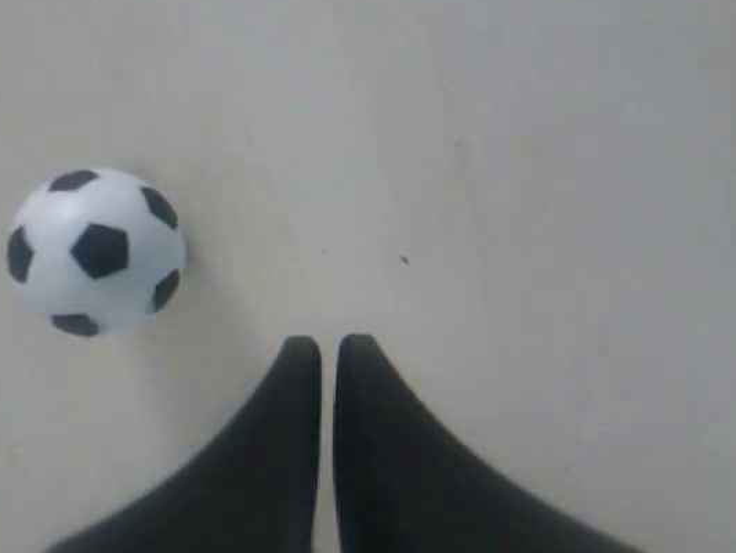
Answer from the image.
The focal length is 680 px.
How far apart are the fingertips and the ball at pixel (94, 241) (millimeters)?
Approximately 57 millimeters.
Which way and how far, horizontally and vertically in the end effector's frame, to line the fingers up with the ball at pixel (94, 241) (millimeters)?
Left by 47 millimeters / up by 25 millimeters.
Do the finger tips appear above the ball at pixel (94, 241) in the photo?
No.
